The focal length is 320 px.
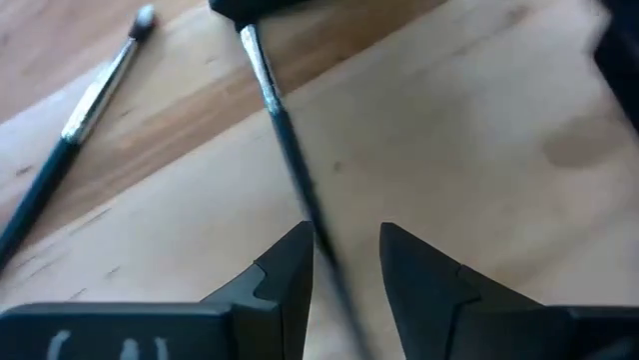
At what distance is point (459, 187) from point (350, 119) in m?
0.044

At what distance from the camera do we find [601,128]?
10.7cm

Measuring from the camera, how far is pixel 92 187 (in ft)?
0.384

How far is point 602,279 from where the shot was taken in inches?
4.35

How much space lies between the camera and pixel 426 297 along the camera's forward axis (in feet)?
0.234

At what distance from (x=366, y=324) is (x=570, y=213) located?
0.080 meters

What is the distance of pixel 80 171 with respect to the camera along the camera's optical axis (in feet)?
0.384

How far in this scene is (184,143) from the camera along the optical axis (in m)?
0.115

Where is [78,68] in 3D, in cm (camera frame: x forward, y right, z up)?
(11.5, -8.7, 4.1)

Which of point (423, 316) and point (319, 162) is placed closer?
point (423, 316)

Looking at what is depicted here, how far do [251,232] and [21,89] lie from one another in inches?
3.86

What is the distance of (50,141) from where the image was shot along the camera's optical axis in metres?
0.117

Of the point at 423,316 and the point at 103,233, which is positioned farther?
the point at 103,233

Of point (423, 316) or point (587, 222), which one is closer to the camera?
point (423, 316)

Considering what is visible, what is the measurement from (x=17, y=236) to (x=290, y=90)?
0.373 feet

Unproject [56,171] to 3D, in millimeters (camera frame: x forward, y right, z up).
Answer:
(116, -96, 4)

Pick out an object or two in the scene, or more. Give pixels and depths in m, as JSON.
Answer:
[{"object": "thin dark makeup brush", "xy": [290, 150], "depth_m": 0.113}]

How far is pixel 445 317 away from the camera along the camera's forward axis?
0.208 feet
